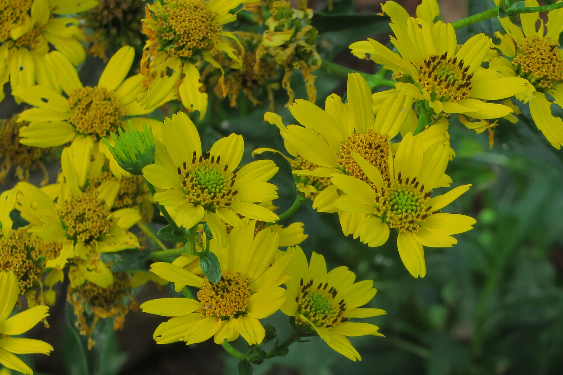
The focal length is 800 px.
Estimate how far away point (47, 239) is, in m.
0.260
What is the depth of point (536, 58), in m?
0.269
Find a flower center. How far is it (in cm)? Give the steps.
Pixel: (404, 204)
Opposite edges: (376, 196), (436, 213)
Apparent size = √((436 - 376)² + (213 - 196)²) = 62 px
Real size ≈ 1.9 cm
Depth = focal length · real size / apparent size = 800 · 1.9 / 62 = 24.5 cm
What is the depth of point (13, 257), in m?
0.260
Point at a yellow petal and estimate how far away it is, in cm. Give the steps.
Pixel: (170, 306)
Opposite edges: (140, 307), (201, 306)
Apparent size = √((201 - 140)² + (307 - 306)²) = 61 px
Real size ≈ 1.8 cm
Depth = focal length · real size / apparent size = 800 · 1.8 / 61 = 23.6 cm
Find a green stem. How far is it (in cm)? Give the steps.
Pixel: (346, 71)
Opposite edges: (321, 64), (394, 85)
Apparent size = √((394 - 321)² + (85 - 64)²) = 76 px
Real size ≈ 2.9 cm
Depth = focal length · real size / apparent size = 800 · 2.9 / 76 = 30.5 cm
